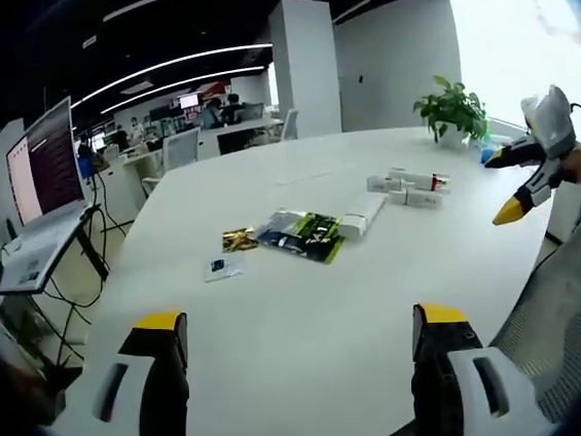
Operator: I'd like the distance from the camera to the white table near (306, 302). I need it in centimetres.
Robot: 25.8 centimetres.
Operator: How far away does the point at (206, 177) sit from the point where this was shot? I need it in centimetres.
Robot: 77.3 centimetres.
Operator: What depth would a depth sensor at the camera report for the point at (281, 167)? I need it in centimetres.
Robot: 74.4 centimetres.
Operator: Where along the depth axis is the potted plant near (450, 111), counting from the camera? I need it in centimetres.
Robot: 68.0 centimetres.
